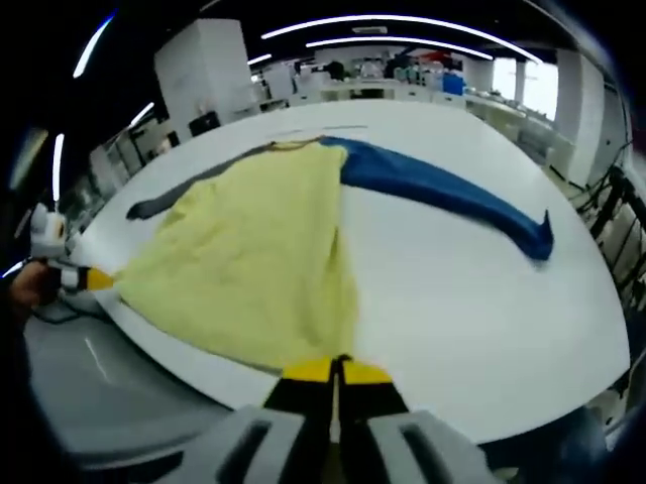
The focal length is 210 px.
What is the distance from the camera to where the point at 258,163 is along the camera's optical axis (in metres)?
0.355

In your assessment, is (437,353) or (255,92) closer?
(437,353)

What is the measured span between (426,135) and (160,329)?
1.893 ft

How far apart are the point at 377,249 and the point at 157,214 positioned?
17.91 inches

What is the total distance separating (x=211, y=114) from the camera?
74.15 inches

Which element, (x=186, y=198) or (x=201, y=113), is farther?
(x=201, y=113)

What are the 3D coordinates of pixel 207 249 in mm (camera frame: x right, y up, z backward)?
(-147, 13, -218)

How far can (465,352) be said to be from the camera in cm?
11.4

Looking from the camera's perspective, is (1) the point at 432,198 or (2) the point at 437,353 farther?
(1) the point at 432,198

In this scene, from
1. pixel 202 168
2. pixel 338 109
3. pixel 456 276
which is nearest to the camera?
pixel 456 276

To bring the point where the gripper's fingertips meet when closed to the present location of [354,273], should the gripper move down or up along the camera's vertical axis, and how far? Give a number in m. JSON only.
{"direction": "up", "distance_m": 0.045}

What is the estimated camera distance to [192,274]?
19.6 cm

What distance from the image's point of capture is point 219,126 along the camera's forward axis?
81.44 inches

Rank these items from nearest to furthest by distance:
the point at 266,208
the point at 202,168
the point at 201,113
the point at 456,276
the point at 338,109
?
the point at 456,276 → the point at 266,208 → the point at 202,168 → the point at 338,109 → the point at 201,113

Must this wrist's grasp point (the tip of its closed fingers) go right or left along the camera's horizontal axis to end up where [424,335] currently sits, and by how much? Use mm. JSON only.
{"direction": "right", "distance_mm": 52}

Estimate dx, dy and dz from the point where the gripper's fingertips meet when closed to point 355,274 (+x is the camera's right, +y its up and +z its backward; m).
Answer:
(0.008, 0.044, -0.044)

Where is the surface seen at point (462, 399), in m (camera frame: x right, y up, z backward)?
(0.083, -0.089, -0.094)

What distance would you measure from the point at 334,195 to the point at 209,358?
0.203 meters

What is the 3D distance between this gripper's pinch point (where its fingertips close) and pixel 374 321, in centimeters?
2.7

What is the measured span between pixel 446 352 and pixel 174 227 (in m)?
0.386

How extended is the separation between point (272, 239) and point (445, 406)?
8.21 inches

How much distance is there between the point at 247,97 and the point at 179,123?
1196mm

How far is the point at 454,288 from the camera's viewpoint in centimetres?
14.8

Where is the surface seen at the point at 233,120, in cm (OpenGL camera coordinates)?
(-133.4, 189.3, -216.1)

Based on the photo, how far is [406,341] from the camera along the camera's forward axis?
0.129 metres

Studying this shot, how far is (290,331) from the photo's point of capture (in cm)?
14.3

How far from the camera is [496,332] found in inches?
4.61
